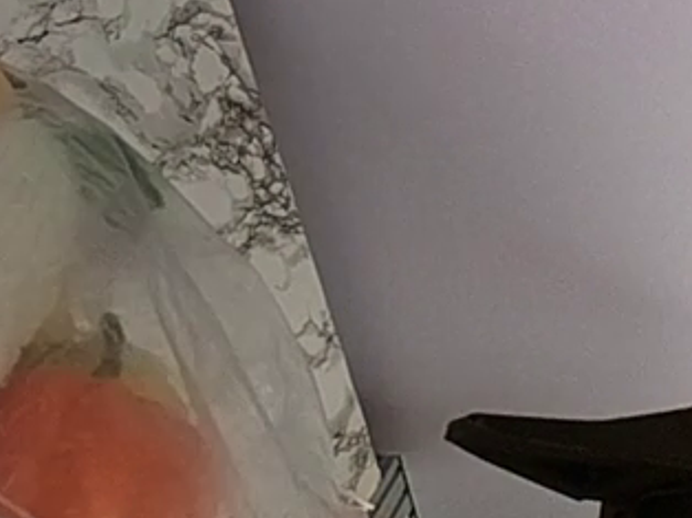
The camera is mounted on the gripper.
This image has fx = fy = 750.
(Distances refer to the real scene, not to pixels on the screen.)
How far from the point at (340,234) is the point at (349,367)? 5.6 inches.
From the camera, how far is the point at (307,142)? 28.7 inches.
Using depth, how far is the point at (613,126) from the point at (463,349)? 10.2 inches.
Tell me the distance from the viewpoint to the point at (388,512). 29.8 inches.
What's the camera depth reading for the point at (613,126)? 24.6 inches.
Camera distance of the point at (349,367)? 30.7 inches.
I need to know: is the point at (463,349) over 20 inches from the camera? Yes.
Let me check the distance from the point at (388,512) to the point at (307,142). 15.5 inches.
